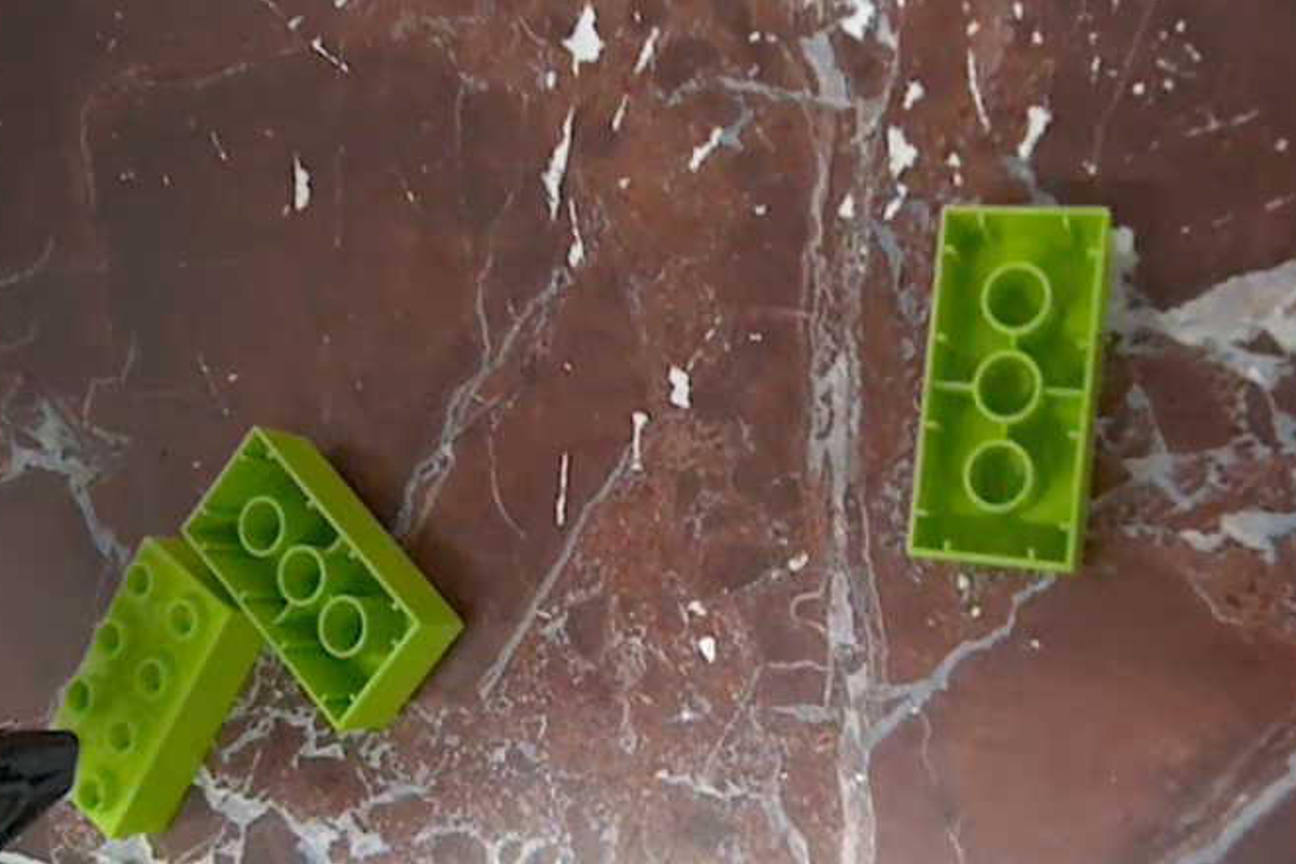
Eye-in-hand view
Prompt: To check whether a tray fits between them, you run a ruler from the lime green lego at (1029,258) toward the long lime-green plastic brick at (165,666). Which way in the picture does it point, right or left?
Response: left

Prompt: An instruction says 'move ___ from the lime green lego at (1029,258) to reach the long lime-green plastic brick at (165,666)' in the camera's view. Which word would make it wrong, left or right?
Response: right

